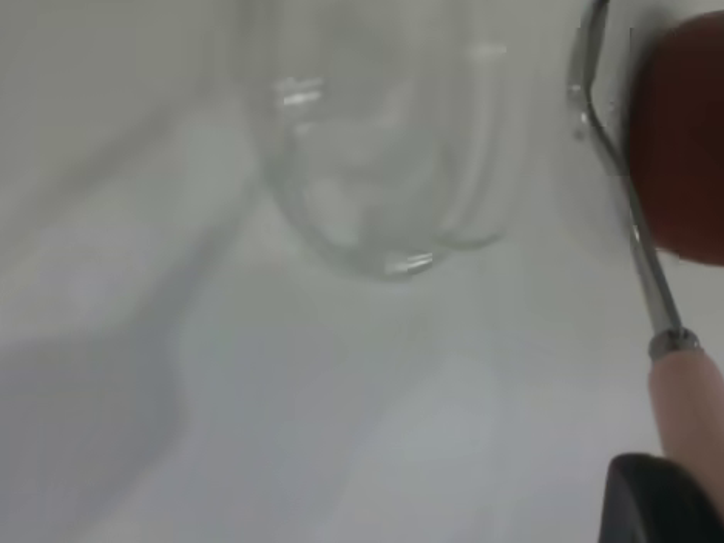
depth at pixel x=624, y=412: 38.8 cm.
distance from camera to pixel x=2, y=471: 14.4 cm.
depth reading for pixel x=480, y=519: 28.8 cm.
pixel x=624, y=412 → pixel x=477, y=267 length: 15.2 cm.
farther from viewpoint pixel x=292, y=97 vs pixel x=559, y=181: Pixel x=559, y=181.
